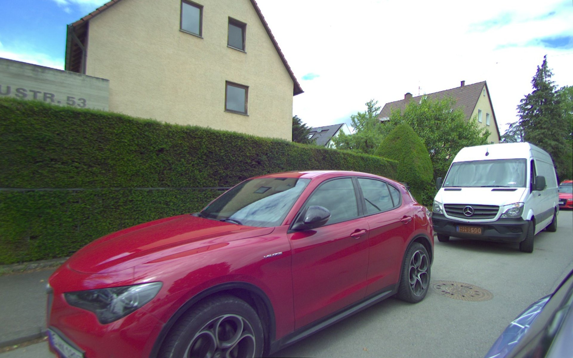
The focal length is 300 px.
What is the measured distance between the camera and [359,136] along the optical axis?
20.0m

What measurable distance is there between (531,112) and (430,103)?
79.6 ft

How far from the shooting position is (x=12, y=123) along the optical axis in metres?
4.14

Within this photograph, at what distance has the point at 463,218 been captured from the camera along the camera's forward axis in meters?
6.71

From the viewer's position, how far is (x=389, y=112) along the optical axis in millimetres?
16691

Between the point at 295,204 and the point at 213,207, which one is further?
the point at 295,204

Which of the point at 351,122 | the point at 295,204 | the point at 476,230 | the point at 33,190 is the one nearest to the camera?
the point at 295,204

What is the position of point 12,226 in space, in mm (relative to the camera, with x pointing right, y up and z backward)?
(-3838, -695, -4216)

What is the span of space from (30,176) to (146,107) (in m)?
7.50

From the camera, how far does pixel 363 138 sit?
64.2 ft

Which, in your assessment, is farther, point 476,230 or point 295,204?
point 476,230

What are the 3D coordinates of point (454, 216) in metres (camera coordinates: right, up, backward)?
(4.01, -0.92, -6.89)

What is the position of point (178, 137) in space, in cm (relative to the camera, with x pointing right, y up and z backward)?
(-196, 70, -562)

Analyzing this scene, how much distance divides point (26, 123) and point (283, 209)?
12.6ft

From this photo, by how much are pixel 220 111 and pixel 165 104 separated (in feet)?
7.64

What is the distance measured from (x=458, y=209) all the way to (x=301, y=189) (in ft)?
18.3

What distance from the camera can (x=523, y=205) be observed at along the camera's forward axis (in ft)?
20.3

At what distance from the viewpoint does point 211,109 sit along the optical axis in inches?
505

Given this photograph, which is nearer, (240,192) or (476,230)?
(240,192)

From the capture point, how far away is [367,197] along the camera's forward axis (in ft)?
10.7

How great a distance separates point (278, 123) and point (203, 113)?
3.94 meters

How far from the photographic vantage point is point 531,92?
99.0ft

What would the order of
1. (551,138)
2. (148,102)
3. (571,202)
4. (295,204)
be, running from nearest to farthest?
1. (295,204)
2. (148,102)
3. (571,202)
4. (551,138)
